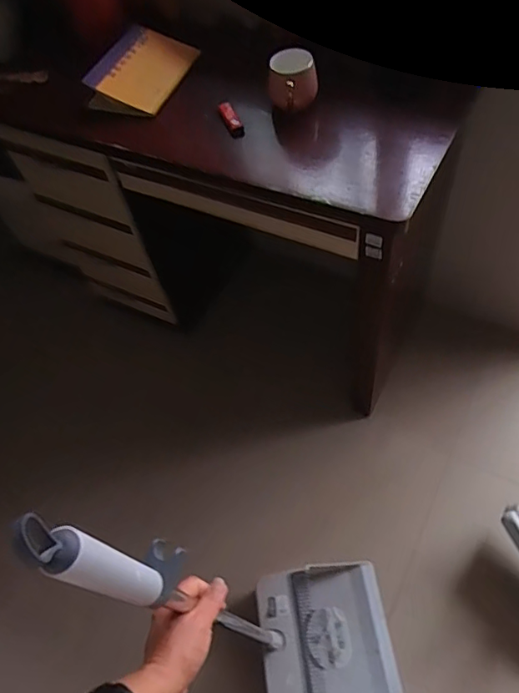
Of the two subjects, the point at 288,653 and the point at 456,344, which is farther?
the point at 456,344

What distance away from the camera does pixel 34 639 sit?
4.825 ft

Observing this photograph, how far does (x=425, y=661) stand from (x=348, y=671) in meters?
0.163

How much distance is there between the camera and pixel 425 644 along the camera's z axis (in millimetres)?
1065

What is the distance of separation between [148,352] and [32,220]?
48.4 cm

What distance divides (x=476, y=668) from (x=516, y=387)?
64.8cm

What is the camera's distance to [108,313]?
1.517 metres

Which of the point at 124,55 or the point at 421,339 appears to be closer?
the point at 124,55

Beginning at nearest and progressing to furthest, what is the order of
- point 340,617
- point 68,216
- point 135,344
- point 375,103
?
point 375,103 → point 340,617 → point 68,216 → point 135,344

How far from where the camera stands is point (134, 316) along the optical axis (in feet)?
5.064

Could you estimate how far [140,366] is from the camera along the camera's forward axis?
1.563m

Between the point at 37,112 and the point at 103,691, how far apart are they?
101.7 centimetres

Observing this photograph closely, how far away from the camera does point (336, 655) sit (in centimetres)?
104.8

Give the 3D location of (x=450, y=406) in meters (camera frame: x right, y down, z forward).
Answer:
(0.482, 0.151, 1.308)

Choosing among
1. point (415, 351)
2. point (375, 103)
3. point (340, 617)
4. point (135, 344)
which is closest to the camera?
point (375, 103)

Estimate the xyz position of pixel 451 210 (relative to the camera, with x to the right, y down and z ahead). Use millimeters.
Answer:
(484, -341, 1302)

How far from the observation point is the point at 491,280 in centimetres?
132.5

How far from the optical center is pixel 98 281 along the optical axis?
4.636 feet

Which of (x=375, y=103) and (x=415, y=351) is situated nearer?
(x=375, y=103)

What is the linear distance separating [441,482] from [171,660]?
0.884m

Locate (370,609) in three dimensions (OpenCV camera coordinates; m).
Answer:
(0.235, 0.552, 1.090)

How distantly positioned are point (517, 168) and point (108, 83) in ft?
2.992

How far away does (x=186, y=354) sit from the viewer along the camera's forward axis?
1.518 m
